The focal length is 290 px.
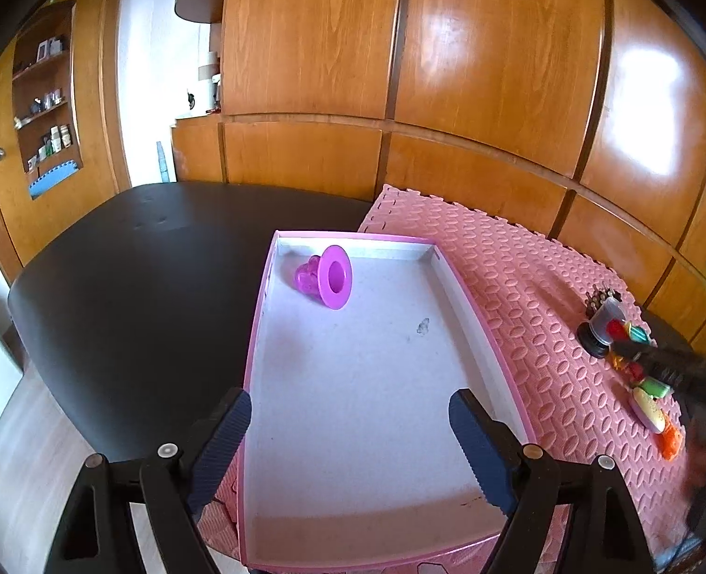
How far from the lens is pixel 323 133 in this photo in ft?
1.69

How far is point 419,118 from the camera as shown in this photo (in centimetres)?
45.0

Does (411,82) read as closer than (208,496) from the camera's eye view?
No

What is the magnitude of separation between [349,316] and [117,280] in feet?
1.18

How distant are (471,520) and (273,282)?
261 millimetres

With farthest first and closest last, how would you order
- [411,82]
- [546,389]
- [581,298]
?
1. [411,82]
2. [581,298]
3. [546,389]

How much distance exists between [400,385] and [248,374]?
0.365 ft

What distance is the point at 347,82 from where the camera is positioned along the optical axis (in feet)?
1.44

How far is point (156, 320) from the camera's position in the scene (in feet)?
0.89

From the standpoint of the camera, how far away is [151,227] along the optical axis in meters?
0.45

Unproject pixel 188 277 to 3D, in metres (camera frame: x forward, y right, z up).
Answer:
(0.335, -0.215, 0.016)

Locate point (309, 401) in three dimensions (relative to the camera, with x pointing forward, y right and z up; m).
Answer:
(0.188, -0.030, -0.080)

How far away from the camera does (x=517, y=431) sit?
16.3 centimetres

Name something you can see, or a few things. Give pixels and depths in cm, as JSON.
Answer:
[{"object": "black table", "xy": [131, 284], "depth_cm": 32.0}, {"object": "pink foam mat", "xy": [529, 275], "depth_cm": 36.5}, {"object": "shallow pink-rimmed box", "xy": [374, 382], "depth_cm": 20.6}, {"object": "purple funnel-shaped toy", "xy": [325, 277], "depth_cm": 23.8}]

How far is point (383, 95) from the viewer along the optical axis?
44.0 cm

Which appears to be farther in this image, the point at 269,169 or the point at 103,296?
the point at 269,169

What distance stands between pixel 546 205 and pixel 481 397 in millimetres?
459

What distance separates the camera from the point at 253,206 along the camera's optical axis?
50.9cm
